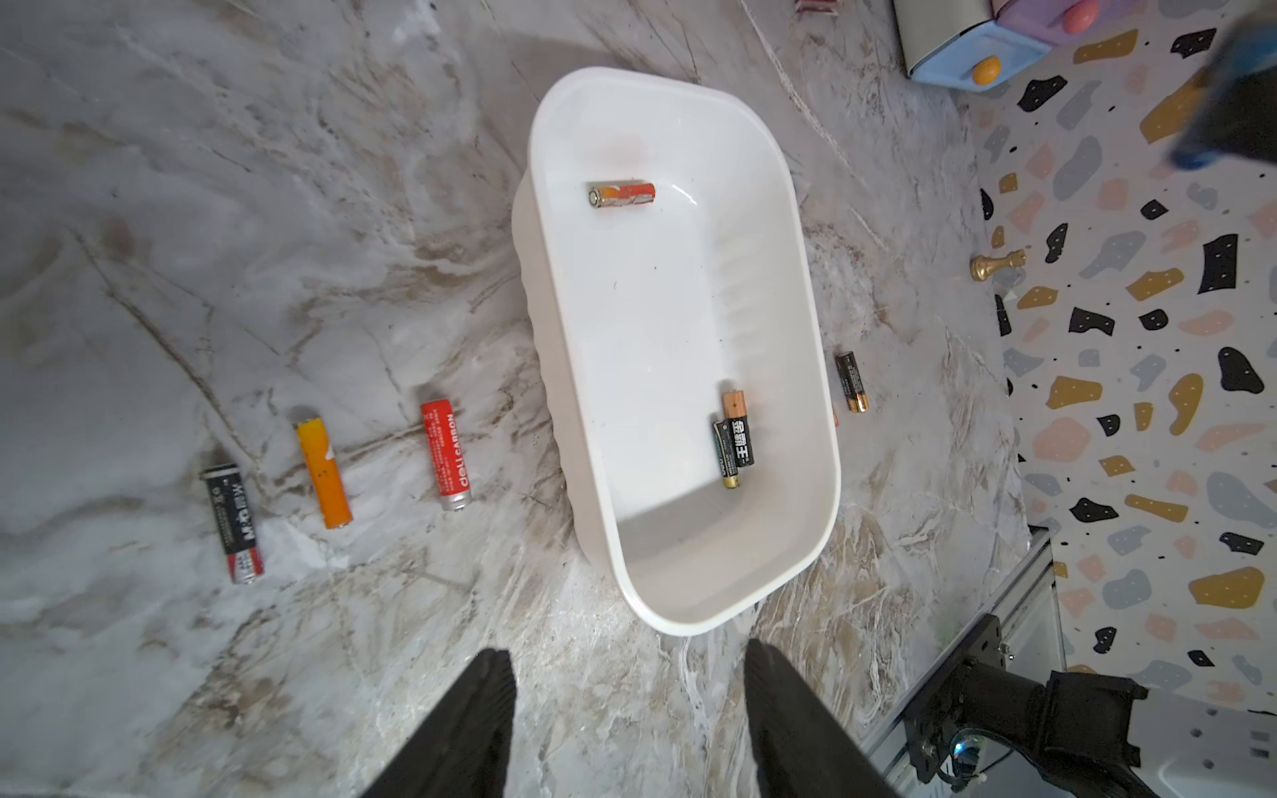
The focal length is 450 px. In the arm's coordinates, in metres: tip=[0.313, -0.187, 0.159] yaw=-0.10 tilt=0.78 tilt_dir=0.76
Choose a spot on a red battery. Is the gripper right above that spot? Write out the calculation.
Red battery: at (436, 411)
Going straight down, the gripper lands at: (465, 552)
Gap right in the picture ~ -0.018 m
Gap up in the picture ~ 0.062 m
Picture right, in the arm's axes = (cos(yaw), sin(yaw)) = (cos(-0.10), sin(-0.10)) = (0.995, -0.100)
Picture up, in the arm's axes = (-sin(yaw), cos(yaw)) = (0.100, 0.995)
Move = gap right * picture right + gap up * picture up = -0.018 * (0.995, -0.100) + 0.062 * (0.100, 0.995) = (-0.012, 0.063) m
New position = tip + move = (0.313, -0.187) + (-0.012, 0.063) = (0.301, -0.124) m
Distance to move = sqrt((-0.012)**2 + 0.063**2) = 0.064 m
Lined up (within 0.02 m)? 0.064 >= 0.02, so no
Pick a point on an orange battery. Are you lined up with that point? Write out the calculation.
Orange battery: at (312, 436)
Going straight down, the gripper lands at: (465, 552)
Gap right in the picture ~ -0.064 m
Gap up in the picture ~ 0.051 m
Picture right, in the arm's axes = (cos(yaw), sin(yaw)) = (cos(-0.10), sin(-0.10)) = (0.995, -0.100)
Picture up, in the arm's axes = (-sin(yaw), cos(yaw)) = (0.100, 0.995)
Move = gap right * picture right + gap up * picture up = -0.064 * (0.995, -0.100) + 0.051 * (0.100, 0.995) = (-0.059, 0.057) m
New position = tip + move = (0.313, -0.187) + (-0.059, 0.057) = (0.254, -0.130) m
Distance to move = sqrt((-0.059)**2 + 0.057**2) = 0.082 m
Lined up (within 0.02 m)? 0.082 >= 0.02, so no
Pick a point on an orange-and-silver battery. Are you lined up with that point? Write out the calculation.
Orange-and-silver battery: at (605, 195)
Going straight down, the gripper lands at: (465, 552)
Gap right in the picture ~ 0.069 m
Gap up in the picture ~ 0.186 m
Picture right, in the arm's axes = (cos(yaw), sin(yaw)) = (cos(-0.10), sin(-0.10)) = (0.995, -0.100)
Picture up, in the arm's axes = (-sin(yaw), cos(yaw)) = (0.100, 0.995)
Move = gap right * picture right + gap up * picture up = 0.069 * (0.995, -0.100) + 0.186 * (0.100, 0.995) = (0.087, 0.178) m
New position = tip + move = (0.313, -0.187) + (0.087, 0.178) = (0.400, -0.009) m
Distance to move = sqrt(0.087**2 + 0.178**2) = 0.198 m
Lined up (within 0.02 m)? 0.198 >= 0.02, so no
